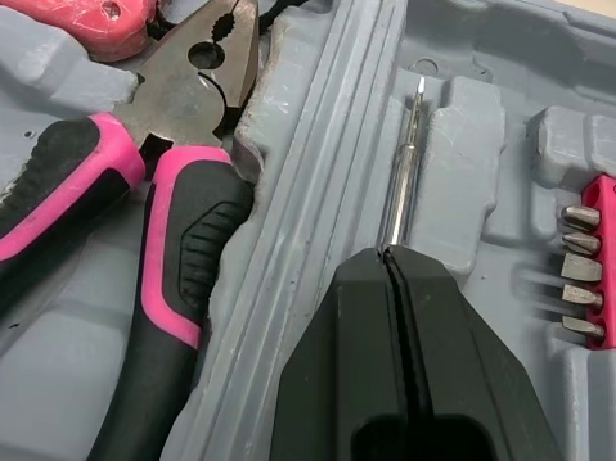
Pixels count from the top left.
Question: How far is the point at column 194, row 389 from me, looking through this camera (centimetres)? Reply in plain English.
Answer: The camera is 9.5 cm from the point at column 194, row 389.

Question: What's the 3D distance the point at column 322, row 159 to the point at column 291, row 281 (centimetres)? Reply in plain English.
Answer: Roughly 3.2 cm.

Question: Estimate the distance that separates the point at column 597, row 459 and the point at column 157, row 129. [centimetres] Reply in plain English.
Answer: Looks like 11.5 cm.

